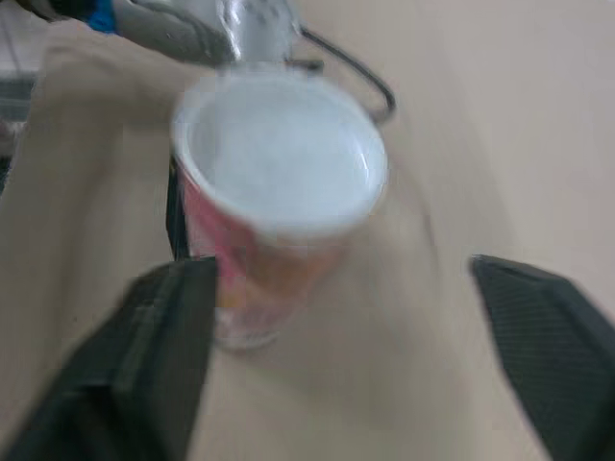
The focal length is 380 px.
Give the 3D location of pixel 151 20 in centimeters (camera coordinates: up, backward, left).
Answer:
(13.9, -24.4, 10.2)

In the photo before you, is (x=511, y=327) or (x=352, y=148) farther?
(x=352, y=148)

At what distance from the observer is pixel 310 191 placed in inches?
4.64

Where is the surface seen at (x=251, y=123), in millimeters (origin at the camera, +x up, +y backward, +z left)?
(36, -125, 19)

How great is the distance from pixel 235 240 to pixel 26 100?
0.914 ft

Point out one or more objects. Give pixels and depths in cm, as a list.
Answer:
- capped tube [280, 183]: 11.7 cm

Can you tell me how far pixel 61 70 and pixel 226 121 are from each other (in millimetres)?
273

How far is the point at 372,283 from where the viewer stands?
10.15 inches

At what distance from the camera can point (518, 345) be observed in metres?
0.08

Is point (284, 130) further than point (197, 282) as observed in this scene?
Yes

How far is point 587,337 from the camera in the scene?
0.06m

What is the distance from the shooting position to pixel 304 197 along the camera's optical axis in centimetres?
11.6

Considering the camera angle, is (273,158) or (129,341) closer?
(129,341)

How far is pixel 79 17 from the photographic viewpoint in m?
0.24

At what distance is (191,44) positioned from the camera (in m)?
0.26

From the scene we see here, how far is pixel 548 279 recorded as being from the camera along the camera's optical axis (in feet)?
0.25

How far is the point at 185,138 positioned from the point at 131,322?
0.210 feet

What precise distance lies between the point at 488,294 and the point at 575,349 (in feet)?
0.10
